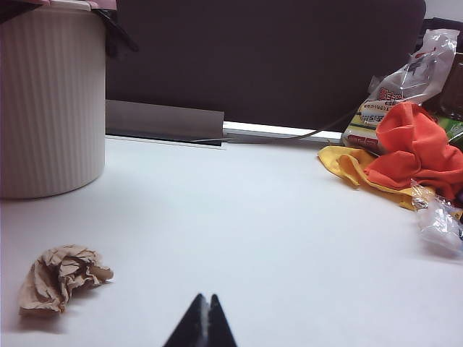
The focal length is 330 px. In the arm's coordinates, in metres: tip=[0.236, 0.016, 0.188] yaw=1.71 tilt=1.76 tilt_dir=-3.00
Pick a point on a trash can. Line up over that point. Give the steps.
Trash can: at (52, 45)
Going straight down, the gripper lands: below the picture
Offset right in the picture ~ -0.208 m
Offset up in the picture ~ 0.324 m
Picture right, in the arm's axes = (cos(yaw), sin(yaw)) = (cos(1.71), sin(1.71)) = (-0.139, 0.990)
Picture up, in the arm's axes = (-sin(yaw), cos(yaw)) = (-0.990, -0.139)
Move = offset right * picture right + offset up * picture up = -0.208 * (-0.139, 0.990) + 0.324 * (-0.990, -0.139) = (-0.292, -0.251) m
New position = tip + move = (0.236, 0.016) + (-0.292, -0.251) = (-0.056, -0.235) m
Length of the move = sqrt((-0.292)**2 + (-0.251)**2) = 0.385 m
Already lined up (within 0.02 m)? 0.385 >= 0.02, so no
